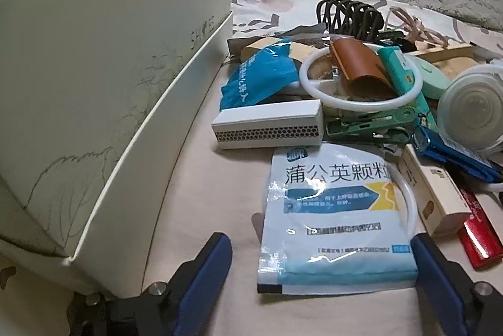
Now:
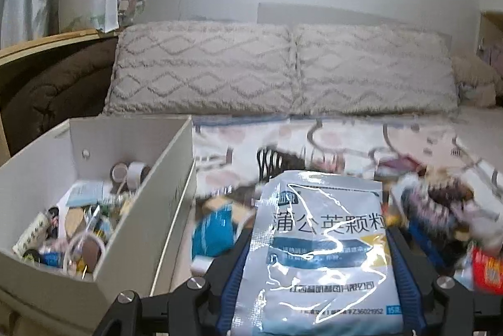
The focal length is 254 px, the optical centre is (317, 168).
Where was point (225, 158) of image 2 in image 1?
[269, 22]
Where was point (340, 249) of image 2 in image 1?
moved
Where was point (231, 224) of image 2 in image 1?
[290, 60]
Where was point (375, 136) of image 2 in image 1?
[445, 25]
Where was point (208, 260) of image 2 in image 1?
[248, 109]
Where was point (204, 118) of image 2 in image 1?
out of view
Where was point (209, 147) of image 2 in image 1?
[248, 14]
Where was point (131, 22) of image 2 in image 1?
out of view
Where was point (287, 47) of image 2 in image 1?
out of view
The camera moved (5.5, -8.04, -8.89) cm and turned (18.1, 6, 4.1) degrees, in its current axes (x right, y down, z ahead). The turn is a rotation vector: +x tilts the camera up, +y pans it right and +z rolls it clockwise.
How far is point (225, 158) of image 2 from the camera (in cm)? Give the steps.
In image 1: (269, 22)
Lens distortion: too large to triangulate
Depth ~ 46.1 cm
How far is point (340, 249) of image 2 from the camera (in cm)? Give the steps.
In image 1: it moved, so can't triangulate
Depth ~ 10.2 cm
